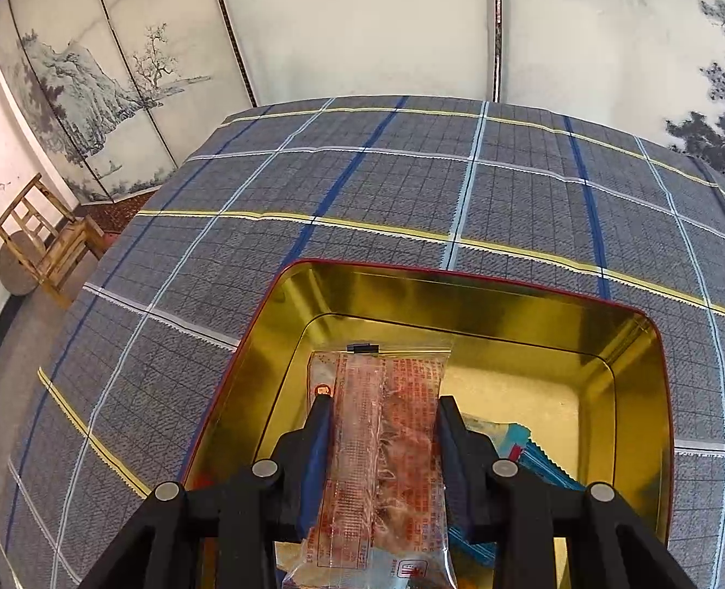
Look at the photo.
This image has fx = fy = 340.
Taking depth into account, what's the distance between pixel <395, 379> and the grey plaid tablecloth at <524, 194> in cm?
20.0
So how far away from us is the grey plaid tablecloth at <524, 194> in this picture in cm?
23.7
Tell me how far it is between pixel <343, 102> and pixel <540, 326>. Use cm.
40.1
